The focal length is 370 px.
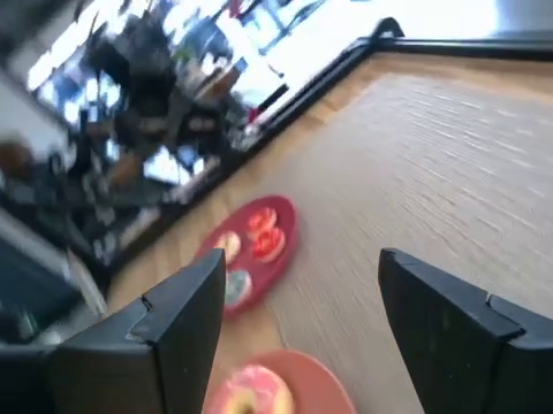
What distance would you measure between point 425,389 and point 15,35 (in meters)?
4.349

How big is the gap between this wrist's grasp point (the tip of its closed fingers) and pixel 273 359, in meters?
0.251

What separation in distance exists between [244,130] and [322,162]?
0.926ft

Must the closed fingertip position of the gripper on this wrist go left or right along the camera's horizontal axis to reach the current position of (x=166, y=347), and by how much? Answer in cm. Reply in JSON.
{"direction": "left", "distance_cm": 2.7}

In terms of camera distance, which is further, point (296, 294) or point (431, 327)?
point (296, 294)

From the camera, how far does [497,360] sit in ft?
0.201

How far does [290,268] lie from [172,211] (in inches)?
15.99

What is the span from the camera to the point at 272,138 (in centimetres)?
76.1

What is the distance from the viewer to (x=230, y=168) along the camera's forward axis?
0.765 meters

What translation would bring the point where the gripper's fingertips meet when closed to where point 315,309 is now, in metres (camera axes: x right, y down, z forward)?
(0.029, 0.086, 0.270)

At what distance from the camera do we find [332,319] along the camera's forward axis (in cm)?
35.8

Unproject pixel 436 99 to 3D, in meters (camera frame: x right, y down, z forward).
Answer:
(0.212, -0.143, 0.498)

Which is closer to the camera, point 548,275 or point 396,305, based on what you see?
point 396,305

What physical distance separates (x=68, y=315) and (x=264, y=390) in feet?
2.181

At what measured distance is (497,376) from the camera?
0.061 m

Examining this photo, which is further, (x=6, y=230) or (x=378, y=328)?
(x=6, y=230)

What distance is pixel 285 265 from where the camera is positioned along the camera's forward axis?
1.464 ft

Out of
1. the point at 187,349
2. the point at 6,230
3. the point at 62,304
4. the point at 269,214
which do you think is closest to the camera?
the point at 187,349

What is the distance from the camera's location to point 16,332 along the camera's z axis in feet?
2.608

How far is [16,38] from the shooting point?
10.971ft

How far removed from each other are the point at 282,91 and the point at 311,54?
167.2 centimetres

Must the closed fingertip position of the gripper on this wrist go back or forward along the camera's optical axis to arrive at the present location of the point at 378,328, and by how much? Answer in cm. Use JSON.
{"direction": "forward", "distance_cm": 21.1}

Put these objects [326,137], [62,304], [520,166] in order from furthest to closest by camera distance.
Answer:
[62,304]
[326,137]
[520,166]

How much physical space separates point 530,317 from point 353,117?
572mm

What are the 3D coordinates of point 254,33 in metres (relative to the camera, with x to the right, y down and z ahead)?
(-0.233, -1.794, 3.860)

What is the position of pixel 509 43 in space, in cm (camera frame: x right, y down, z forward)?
(28.7, -20.2, 45.9)

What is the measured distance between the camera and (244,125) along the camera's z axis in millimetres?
826
